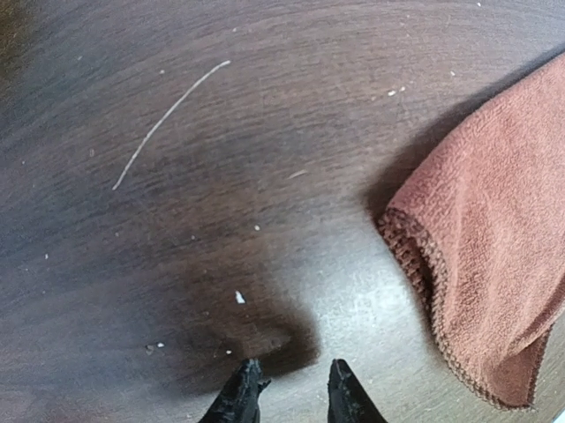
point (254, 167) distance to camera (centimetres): 9.0
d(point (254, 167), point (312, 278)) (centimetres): 4.1
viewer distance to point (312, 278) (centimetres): 9.9
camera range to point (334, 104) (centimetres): 9.3
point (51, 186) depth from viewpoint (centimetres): 7.7
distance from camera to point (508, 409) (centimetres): 9.4
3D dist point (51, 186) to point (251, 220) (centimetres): 7.1
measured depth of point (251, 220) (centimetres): 9.2
